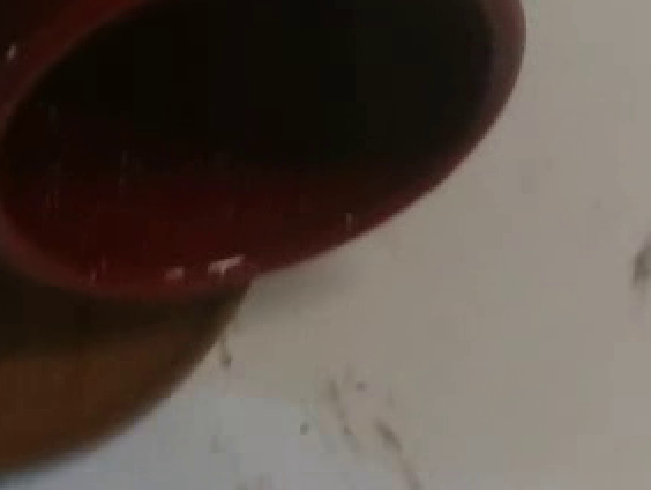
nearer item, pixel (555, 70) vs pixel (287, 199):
Pixel (287, 199).
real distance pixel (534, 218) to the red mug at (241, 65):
7.9 cm.
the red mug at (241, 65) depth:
29.6 cm.
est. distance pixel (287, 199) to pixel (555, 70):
9.3 cm.
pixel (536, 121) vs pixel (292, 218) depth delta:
5.8 cm.
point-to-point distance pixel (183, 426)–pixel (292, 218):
5.6 cm.
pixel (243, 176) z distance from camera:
28.5 cm.
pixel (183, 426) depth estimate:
30.2 cm.
